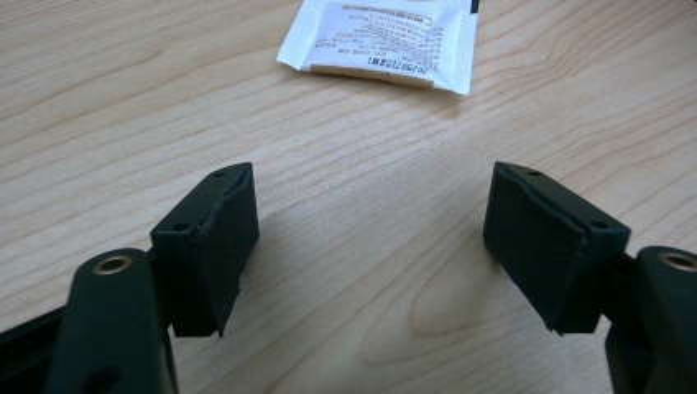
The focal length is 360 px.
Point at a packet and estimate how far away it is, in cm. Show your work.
Position in the image: (400, 41)
Edge pixels: (291, 28), (472, 47)
Span in pixels = √((472 − 291)² + (47 − 28)²) = 182 px
Real span ≈ 6.9 cm
Depth = focal length × real span / span in pixels = 360 × 6.9 / 182 = 13.6 cm
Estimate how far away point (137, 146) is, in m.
0.117
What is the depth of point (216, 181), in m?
0.083
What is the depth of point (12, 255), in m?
0.101
